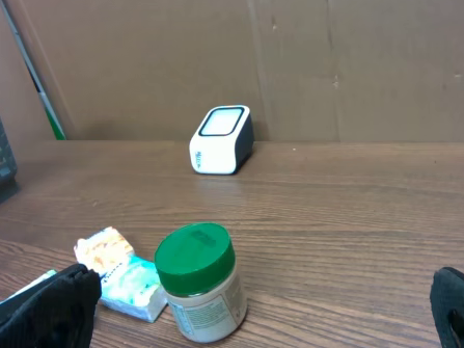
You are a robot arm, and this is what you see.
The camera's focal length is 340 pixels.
Would the bottle near (194, 256) remain out ahead of the end effector after it moves 20 cm forward?
Options: Yes | No
-> No
Should you shift left or right to be lined up with the bottle near (194, 256)?
Options: left | right
-> left
